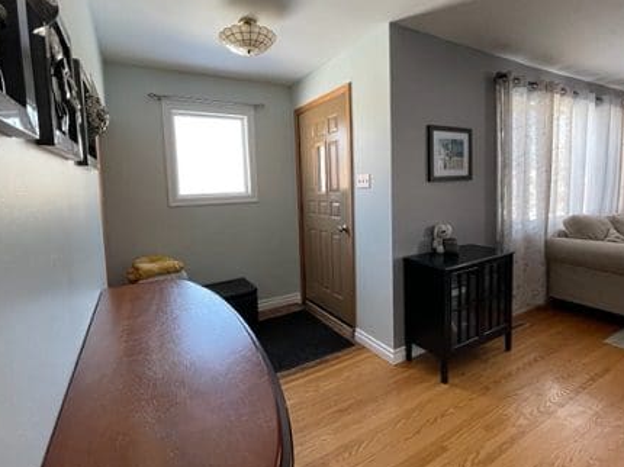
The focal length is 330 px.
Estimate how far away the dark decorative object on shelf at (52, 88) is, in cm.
75.3
